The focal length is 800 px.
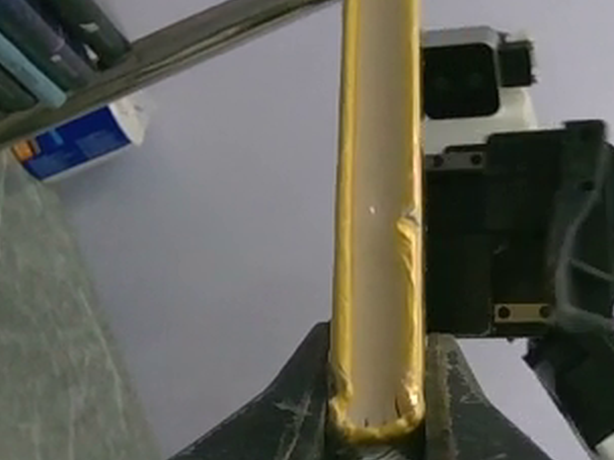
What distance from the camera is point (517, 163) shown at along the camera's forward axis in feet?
1.265

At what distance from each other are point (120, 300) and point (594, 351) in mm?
570

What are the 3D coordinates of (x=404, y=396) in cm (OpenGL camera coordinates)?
(1.3, -2.3, -10.8)

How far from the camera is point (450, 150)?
1.324 ft

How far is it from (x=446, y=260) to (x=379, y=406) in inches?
11.11

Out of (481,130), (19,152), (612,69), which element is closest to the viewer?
(481,130)

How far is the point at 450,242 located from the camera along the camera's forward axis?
1.264 ft

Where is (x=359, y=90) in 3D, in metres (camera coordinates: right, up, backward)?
(0.009, 0.022, -0.127)

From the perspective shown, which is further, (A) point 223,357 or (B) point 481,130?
(A) point 223,357

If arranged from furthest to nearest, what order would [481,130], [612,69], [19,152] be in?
[612,69], [19,152], [481,130]

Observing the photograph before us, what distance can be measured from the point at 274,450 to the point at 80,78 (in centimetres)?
37.5

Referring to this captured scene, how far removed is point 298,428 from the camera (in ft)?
0.313

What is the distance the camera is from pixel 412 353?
0.110 meters

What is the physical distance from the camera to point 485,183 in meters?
0.389

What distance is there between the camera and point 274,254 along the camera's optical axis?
87.5 cm

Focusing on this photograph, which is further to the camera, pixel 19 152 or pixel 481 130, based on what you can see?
pixel 19 152

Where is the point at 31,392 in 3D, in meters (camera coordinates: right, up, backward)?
(-0.202, -0.121, -0.617)

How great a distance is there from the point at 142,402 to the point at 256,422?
78.9 centimetres

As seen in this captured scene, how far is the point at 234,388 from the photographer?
0.851 m

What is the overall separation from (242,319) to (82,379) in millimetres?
199

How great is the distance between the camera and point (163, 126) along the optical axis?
0.918m

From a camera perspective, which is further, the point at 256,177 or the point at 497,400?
the point at 256,177

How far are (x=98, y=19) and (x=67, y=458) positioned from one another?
35.7 cm
